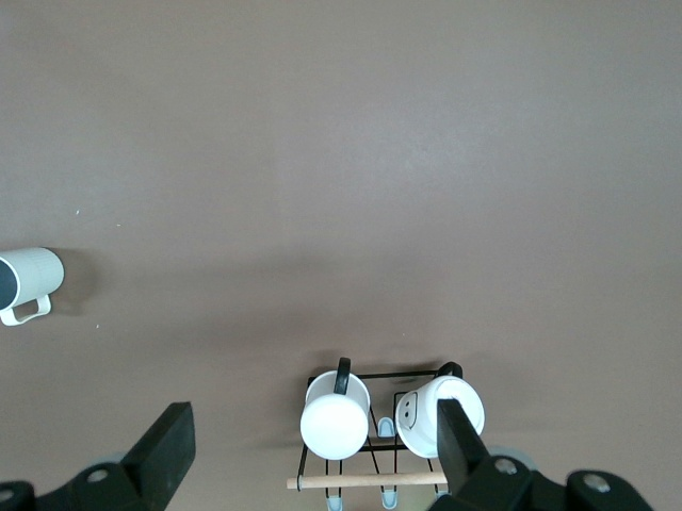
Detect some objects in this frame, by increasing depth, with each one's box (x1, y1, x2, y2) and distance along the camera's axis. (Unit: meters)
- white mug: [301, 358, 370, 460], 0.516 m
- white mug: [395, 362, 485, 458], 0.538 m
- white mug: [0, 248, 64, 326], 0.567 m
- black wire rack: [296, 369, 446, 502], 0.624 m

